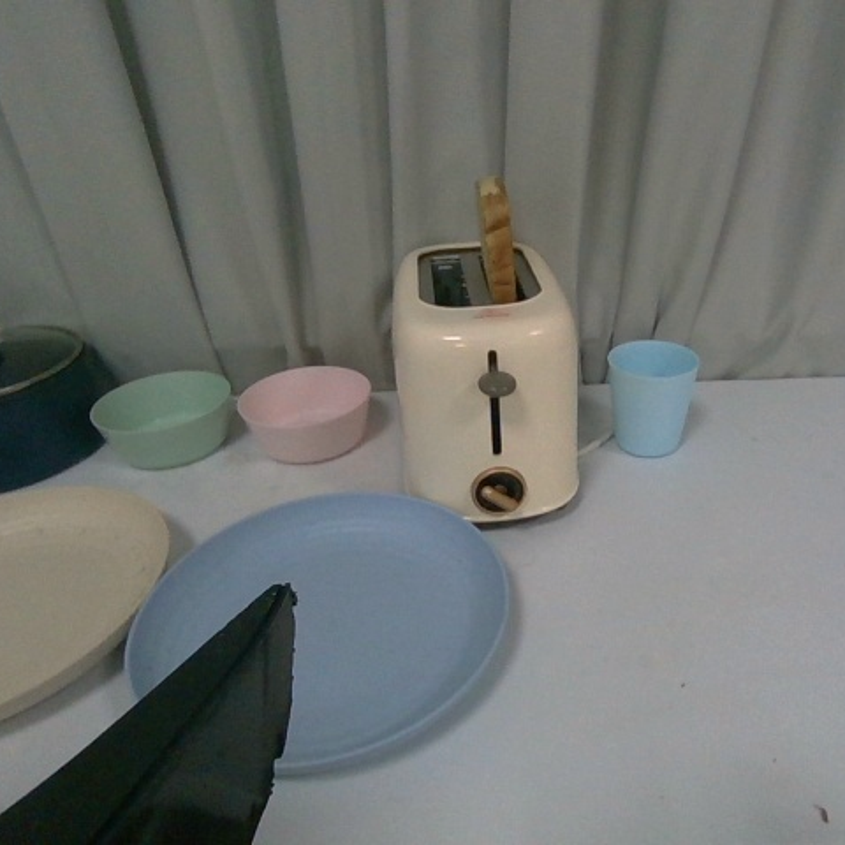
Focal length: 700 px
What's the distance from my viewpoint to the blue plate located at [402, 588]? Answer in centimetres.
The blue plate sits about 47.6 centimeters away.
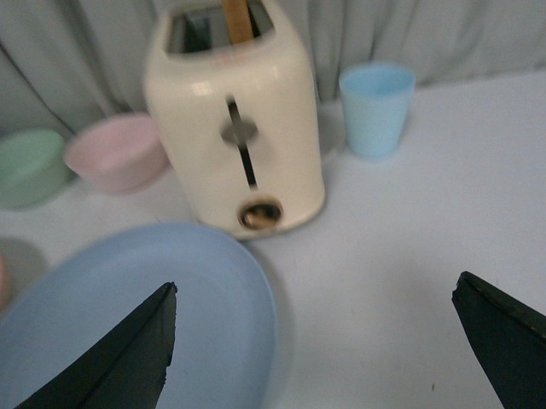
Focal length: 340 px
What's the distance from my viewpoint to the blue plate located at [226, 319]? Answer in centimetres.
The blue plate sits about 30.2 centimeters away.
